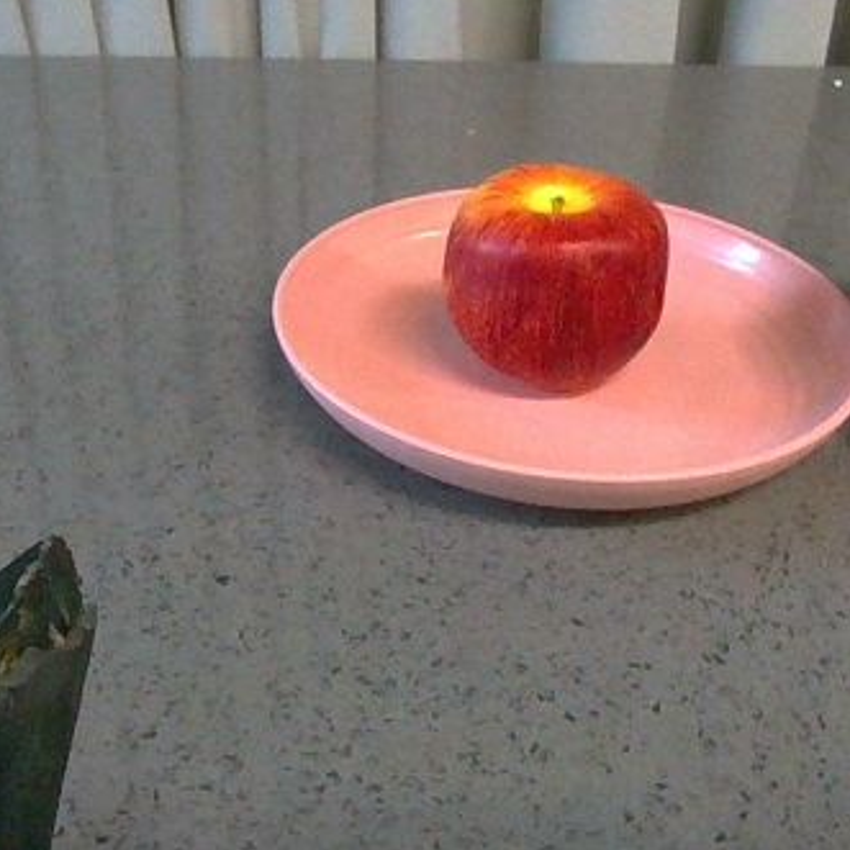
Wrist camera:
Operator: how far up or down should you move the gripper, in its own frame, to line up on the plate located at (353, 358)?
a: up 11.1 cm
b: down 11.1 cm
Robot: b
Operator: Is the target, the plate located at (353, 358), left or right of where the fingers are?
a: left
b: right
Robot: a
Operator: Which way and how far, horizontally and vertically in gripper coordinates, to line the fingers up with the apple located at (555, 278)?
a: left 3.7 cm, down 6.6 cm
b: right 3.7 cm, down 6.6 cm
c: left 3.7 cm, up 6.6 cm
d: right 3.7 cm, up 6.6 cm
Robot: b
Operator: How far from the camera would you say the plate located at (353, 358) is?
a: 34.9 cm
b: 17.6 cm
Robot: a
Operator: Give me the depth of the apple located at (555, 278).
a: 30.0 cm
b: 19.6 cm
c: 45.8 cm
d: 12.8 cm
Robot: a
